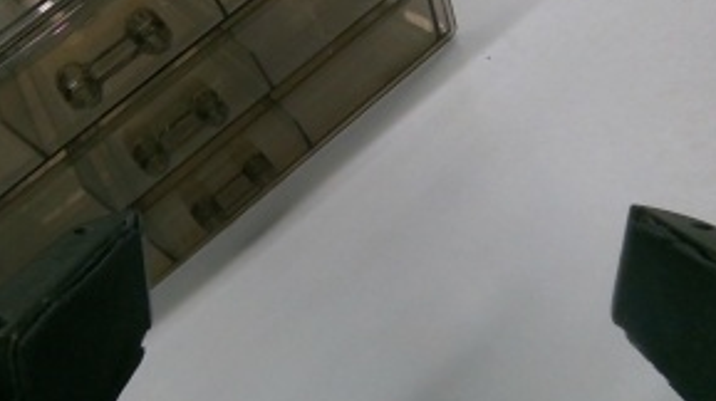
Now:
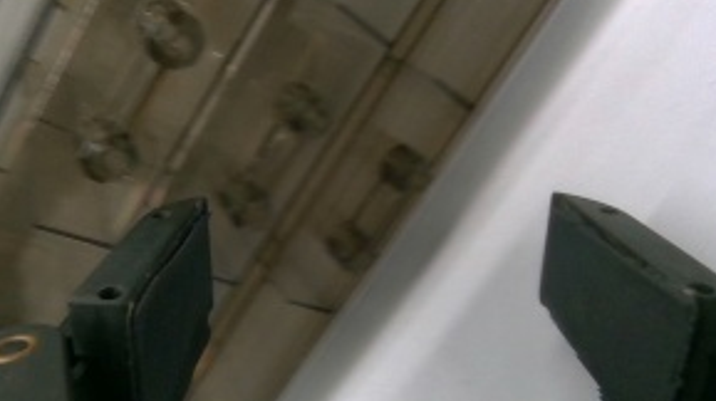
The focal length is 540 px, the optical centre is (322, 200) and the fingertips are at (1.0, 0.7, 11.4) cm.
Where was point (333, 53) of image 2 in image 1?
[236, 83]
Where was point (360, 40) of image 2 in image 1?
[255, 80]
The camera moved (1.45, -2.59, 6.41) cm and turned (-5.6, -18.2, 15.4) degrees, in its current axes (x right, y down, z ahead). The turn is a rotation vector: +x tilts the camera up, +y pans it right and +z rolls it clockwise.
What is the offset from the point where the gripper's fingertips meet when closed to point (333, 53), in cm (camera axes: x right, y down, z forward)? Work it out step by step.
Same point in image 1: (236, 83)
Lens distortion: small
With the camera's turn undone = (236, 83) rotated by (5.6, 18.2, -15.4) degrees = (371, 32)
Shift in x = 371 - 333 = 38 px
Pixels from centre = 371 - 322 = 49 px
Depth = (focal length * move right - pixels from centre * move ahead) / shift = (540 * 1.45 - 49 * 6.41) / 38 = (783 - 314.09) / 38 = 468.91 / 38 = 12.3 cm
Right of the camera = (x - centre x) * depth / focal length = (333 - 322) * 12.3 / 540 = 0.3 cm
Down from the camera = (y - centre y) * depth / focal length = (53 - 200) * 12.3 / 540 = -3.3 cm
Offset = (right, down, depth) - fingertips = (0.3, -3.3, 12.3) - (1.0, 0.7, 11.4) = (-0.7, -4.0, 0.9) cm
Would closing now pinch that exact spot? no
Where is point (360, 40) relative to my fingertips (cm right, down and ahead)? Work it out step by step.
Same point in image 1: (255, 80)
Lens distortion: small
With the camera's turn undone = (255, 80) rotated by (5.6, 18.2, -15.4) degrees = (389, 23)
Shift in x = 389 - 360 = 29 px
Pixels from centre = 389 - 322 = 67 px
Depth = (focal length * move right - pixels from centre * move ahead) / shift = (540 * 1.45 - 67 * 6.41) / 29 = (783 - 429.47) / 29 = 353.53 / 29 = 12.2 cm
Right of the camera = (x - centre x) * depth / focal length = (360 - 322) * 12.2 / 540 = 0.9 cm
Down from the camera = (y - centre y) * depth / focal length = (40 - 200) * 12.2 / 540 = -3.6 cm
Offset = (right, down, depth) - fingertips = (0.9, -3.6, 12.2) - (1.0, 0.7, 11.4) = (-0.1, -4.3, 0.8) cm
Would closing now pinch that exact spot? no
